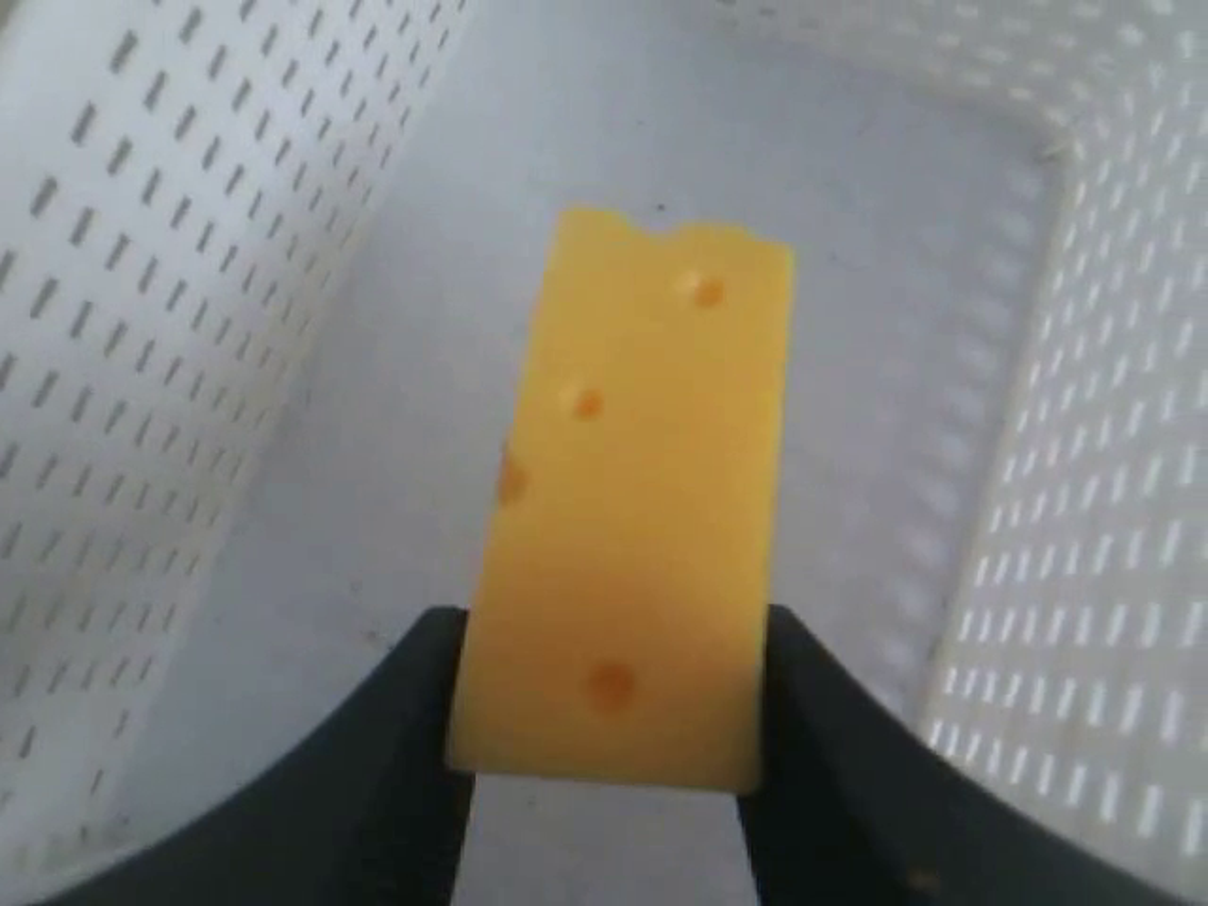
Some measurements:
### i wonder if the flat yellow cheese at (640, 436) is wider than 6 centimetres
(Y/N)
N

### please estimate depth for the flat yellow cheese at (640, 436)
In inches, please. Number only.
4.2

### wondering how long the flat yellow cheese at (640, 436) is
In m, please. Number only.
0.066

